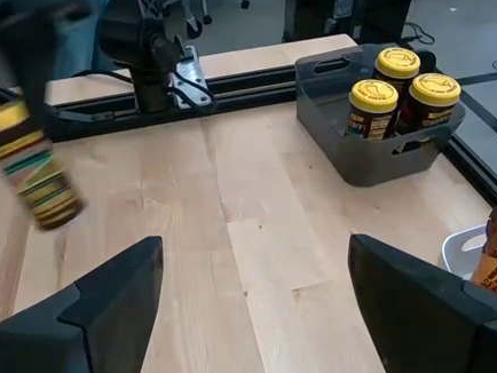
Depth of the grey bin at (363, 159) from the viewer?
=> about 0.423m
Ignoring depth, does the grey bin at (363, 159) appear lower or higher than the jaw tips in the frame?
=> higher
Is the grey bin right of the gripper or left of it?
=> right
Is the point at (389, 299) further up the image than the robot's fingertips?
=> no
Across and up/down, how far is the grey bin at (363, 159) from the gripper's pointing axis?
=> right 0.154m, then down 0.065m
